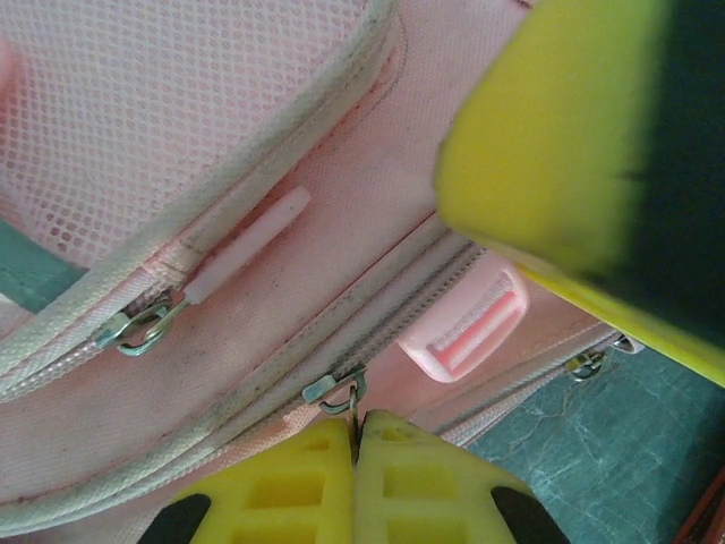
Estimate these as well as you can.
Checking: how far is the point at (535,481) from my camera right now (centimetres)? Answer: The point at (535,481) sits about 17.0 cm away.
Need depth of the point at (697,524) from the camera. Use centimetres. Answer: 16.9 cm from the camera.
What's the range from the camera to the point at (262,434) (centimetres)? Answer: Close to 9.9 cm.
Where along the depth axis is the point at (444,456), counting from the camera (centimetres)? Answer: The depth is 7.2 cm.
How far does the point at (144,410) lie from the point of view of this shot (centimetres)? Answer: The depth is 9.9 cm.
What is the depth value of the point at (358,334) (centimetres)? Answer: Depth: 10.0 cm.
For the log: distance between the point at (144,410) and the point at (262,434) (centimetres)? Answer: Somewhere around 2.7 cm.
Find the depth of the point at (547,406). Use centimetres. Answer: Approximately 17.2 cm.
